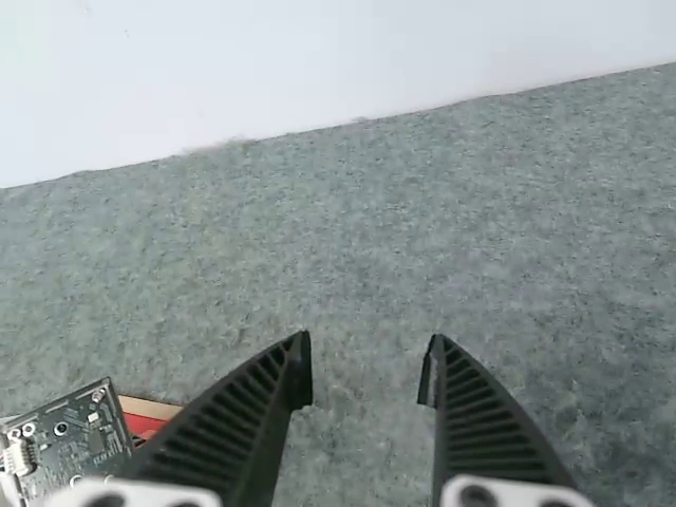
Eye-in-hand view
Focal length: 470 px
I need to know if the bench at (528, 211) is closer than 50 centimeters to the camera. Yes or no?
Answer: yes
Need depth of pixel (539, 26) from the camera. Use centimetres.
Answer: 39.3 centimeters
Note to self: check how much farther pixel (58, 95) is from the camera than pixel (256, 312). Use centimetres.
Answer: 8.9 centimeters
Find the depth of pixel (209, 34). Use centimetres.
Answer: 39.3 centimeters
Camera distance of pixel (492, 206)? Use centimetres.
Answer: 35.3 centimeters
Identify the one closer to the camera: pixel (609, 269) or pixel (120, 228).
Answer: pixel (609, 269)
